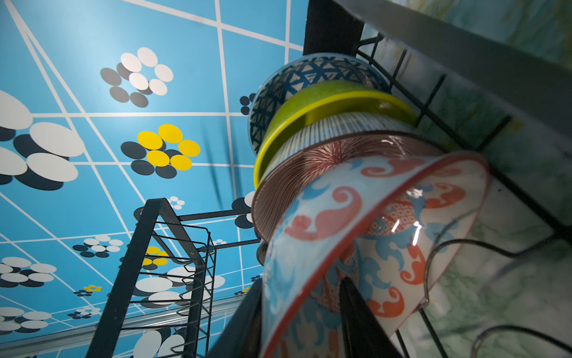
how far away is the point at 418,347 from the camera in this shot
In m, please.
I'd estimate 0.156 metres.
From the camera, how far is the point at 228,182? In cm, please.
Looks like 40.3 centimetres.
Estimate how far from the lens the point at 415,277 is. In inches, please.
About 4.8 inches.
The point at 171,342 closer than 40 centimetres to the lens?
No
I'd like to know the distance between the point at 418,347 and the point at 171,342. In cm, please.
Around 83.6 centimetres, point to point.
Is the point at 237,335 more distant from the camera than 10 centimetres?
No
